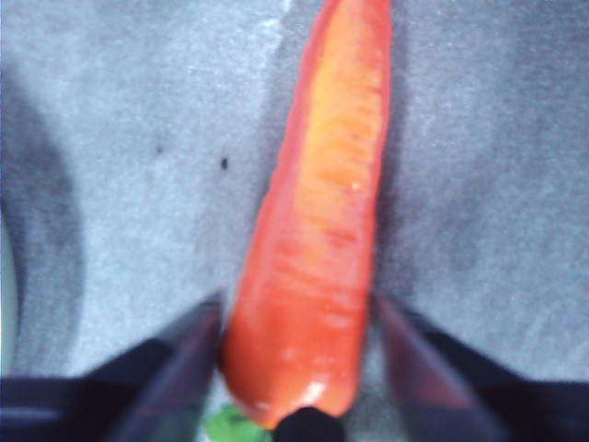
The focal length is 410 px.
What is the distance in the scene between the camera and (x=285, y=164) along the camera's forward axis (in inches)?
4.72

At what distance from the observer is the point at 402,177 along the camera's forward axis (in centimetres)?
13.9

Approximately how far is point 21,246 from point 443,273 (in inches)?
6.23

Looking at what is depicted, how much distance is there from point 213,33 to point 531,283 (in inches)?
5.37

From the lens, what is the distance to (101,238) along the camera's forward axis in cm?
15.7

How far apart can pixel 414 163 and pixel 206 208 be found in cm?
7.4

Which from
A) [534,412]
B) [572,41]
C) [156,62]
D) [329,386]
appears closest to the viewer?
[534,412]

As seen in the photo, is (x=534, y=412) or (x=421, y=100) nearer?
(x=534, y=412)

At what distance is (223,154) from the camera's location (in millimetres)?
149

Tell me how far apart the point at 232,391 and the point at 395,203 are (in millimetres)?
77

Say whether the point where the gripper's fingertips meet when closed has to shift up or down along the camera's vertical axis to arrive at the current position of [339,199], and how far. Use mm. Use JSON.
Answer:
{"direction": "up", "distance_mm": 31}

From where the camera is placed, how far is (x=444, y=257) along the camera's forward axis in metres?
0.137

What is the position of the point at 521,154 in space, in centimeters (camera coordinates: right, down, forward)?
(7.0, -2.1, 13.3)

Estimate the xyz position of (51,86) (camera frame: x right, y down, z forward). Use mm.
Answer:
(-95, -51, 159)

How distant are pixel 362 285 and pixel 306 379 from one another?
0.029m

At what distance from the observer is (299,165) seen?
4.57 inches

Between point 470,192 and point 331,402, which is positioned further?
point 470,192

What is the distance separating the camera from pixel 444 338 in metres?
0.099

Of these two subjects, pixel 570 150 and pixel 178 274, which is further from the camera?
pixel 178 274

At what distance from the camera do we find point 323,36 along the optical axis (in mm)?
121

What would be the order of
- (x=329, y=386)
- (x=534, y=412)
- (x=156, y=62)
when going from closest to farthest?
(x=534, y=412), (x=329, y=386), (x=156, y=62)

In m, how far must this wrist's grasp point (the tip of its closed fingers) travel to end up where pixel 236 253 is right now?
0.031

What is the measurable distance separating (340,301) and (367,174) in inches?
1.41

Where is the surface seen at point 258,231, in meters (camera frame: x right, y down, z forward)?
(-0.013, 0.003, 0.118)

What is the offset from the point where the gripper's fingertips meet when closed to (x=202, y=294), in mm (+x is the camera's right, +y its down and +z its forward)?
(-36, 1, 18)

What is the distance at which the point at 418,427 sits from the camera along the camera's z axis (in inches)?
4.02

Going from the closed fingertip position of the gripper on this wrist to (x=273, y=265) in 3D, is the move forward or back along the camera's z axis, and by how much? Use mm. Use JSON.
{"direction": "back", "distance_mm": 23}
